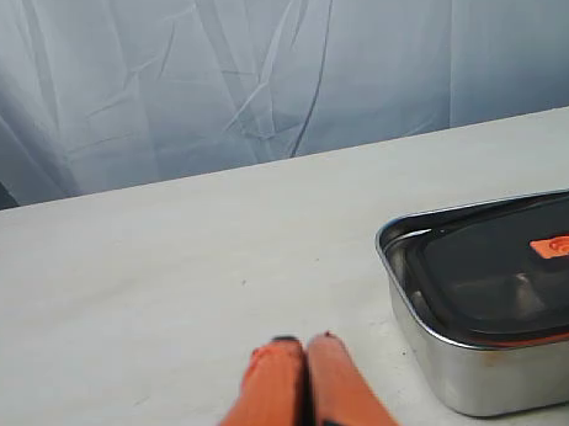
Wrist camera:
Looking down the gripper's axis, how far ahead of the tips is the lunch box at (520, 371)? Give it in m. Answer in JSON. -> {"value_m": 0.170}
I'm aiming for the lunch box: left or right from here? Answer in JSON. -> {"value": "right"}
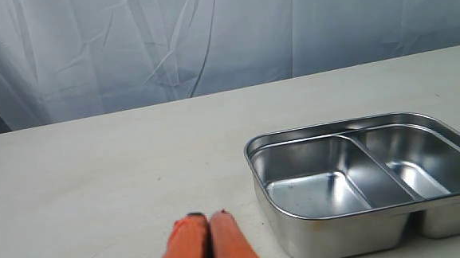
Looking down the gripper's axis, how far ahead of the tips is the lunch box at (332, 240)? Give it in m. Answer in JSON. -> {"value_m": 0.174}
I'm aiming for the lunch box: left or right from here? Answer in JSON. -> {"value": "right"}
